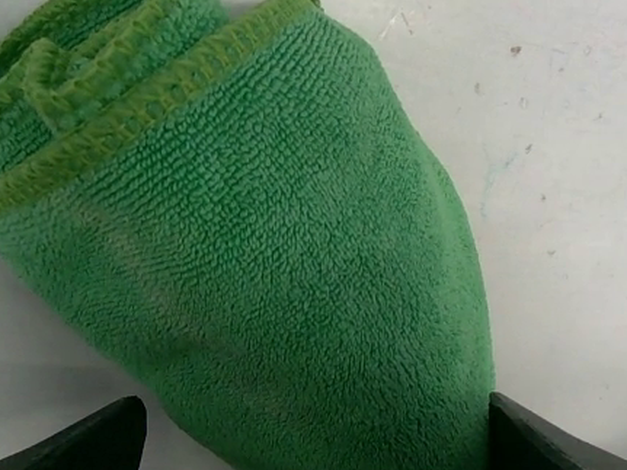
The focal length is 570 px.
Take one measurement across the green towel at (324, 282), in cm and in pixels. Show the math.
True size ≈ 12.6 cm
Opposite edges: (33, 14), (486, 432)
Size in the image = √((486 - 33)² + (432 - 14)²) = 616 px
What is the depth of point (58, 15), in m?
0.105
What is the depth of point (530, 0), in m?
0.160
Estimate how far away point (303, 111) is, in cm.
9.6
